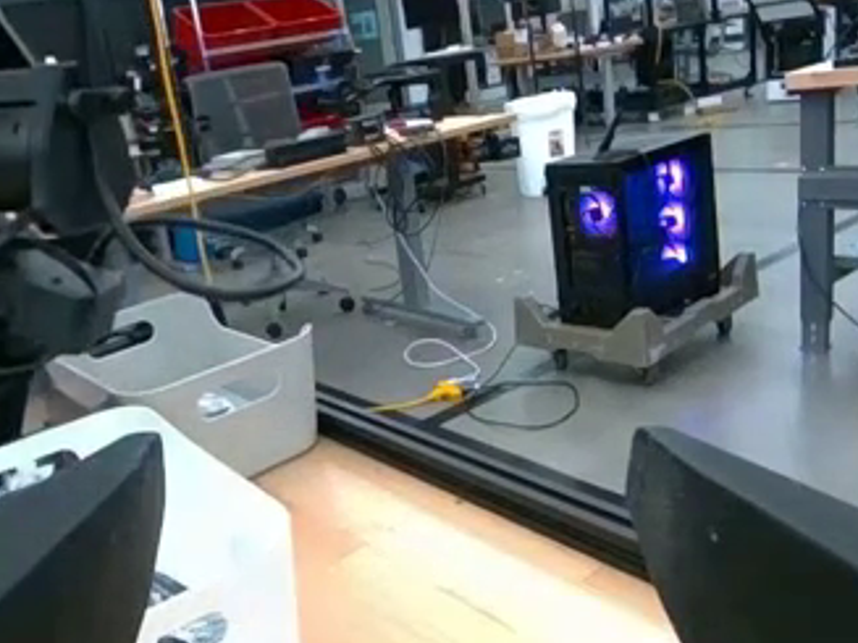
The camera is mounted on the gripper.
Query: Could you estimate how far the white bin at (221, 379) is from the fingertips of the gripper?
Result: Approximately 40.0 cm.
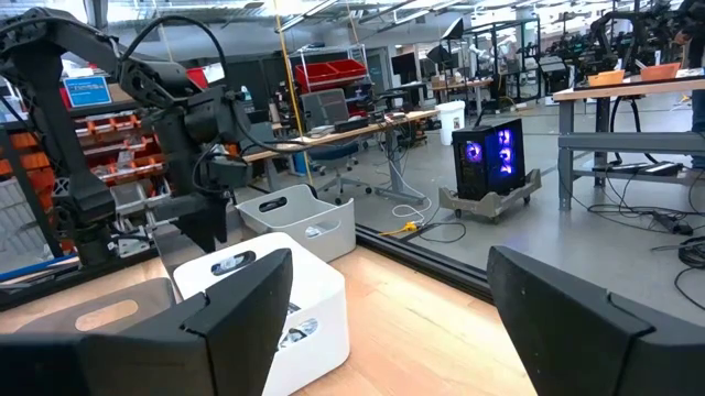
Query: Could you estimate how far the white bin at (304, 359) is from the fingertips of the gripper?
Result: Approximately 23.0 cm.
